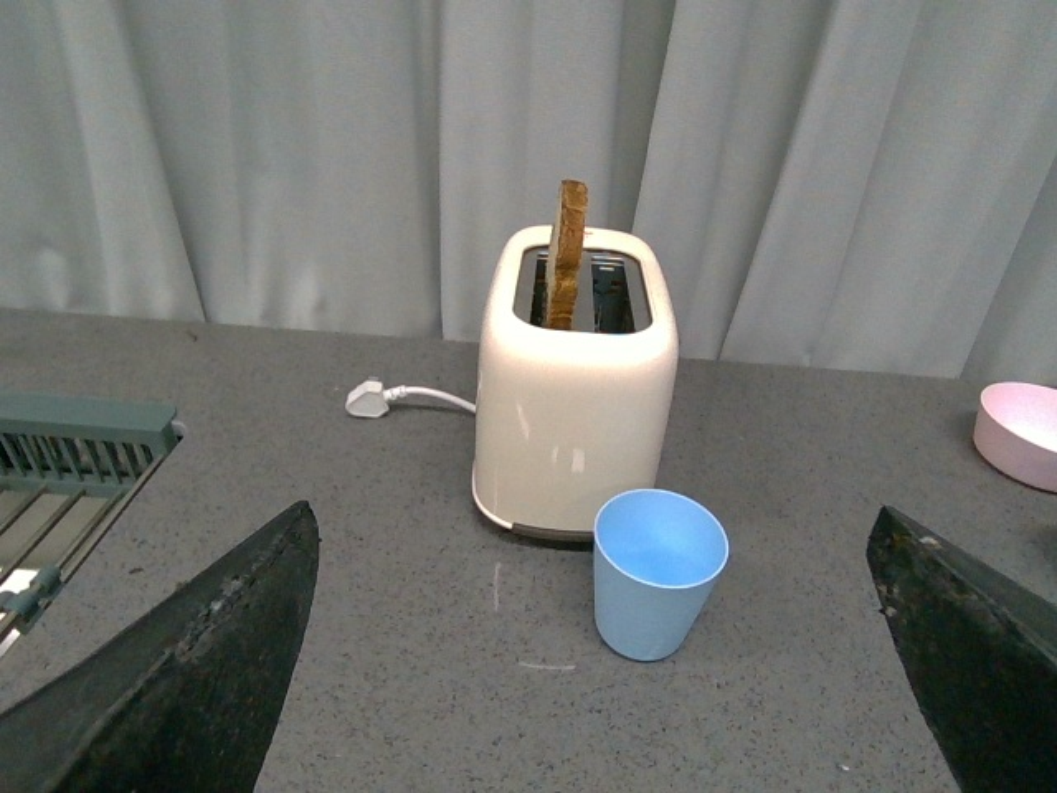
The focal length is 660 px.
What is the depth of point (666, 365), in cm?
40.9
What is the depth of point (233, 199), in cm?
66.9
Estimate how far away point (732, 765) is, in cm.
35.3
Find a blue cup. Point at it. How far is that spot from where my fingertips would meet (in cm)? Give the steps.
Where the fingertips would meet: pixel (594, 525), depth ≈ 10.2 cm
Blue cup: pixel (663, 549), depth ≈ 42.7 cm
Ahead = object depth - fingertip depth = 42.7 - 10.2 = 32.5 cm
Right of the fingertips ≈ 7.7 cm
Down from the fingertips ≈ 7.4 cm
Distance = √(ahead² + right² + down²) = √(32.5² + 7.7² + 7.4²) = 34.2 cm
